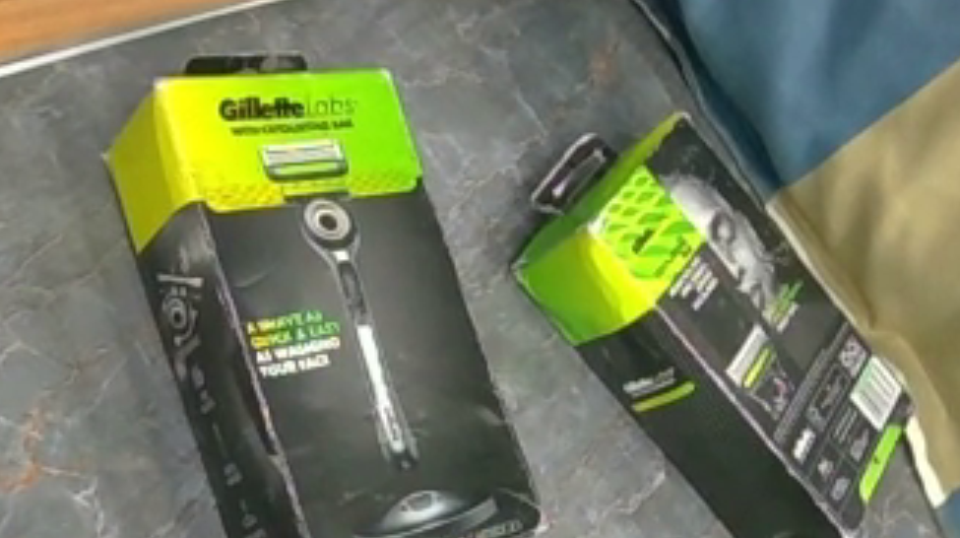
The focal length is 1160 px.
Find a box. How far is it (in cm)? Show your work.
Location: (657, 264)
Edges: (567, 157), (864, 510)
Apparent size = sqrt((864 - 567)**2 + (510 - 157)**2) = 461 px
Real size ~ 20.3 cm
Distance = focal length * real size / apparent size = 1160 * 20.3 / 461 = 51.1 cm
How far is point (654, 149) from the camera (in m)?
0.500
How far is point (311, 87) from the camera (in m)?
0.416
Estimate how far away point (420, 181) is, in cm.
42.8
